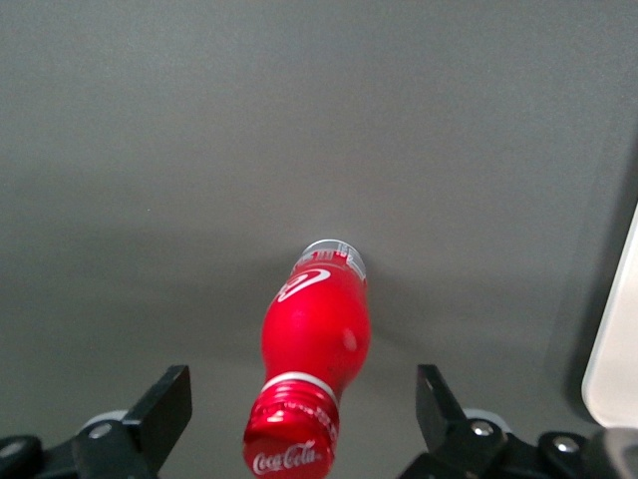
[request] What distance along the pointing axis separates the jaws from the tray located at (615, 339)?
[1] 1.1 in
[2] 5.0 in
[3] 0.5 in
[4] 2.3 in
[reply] 2
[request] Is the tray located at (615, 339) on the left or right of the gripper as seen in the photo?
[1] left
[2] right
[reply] 2
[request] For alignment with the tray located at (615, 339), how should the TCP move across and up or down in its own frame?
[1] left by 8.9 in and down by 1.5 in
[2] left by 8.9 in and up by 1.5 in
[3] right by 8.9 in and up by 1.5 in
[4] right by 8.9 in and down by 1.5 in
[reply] 4
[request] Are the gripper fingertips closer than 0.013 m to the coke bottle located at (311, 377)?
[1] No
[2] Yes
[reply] 1
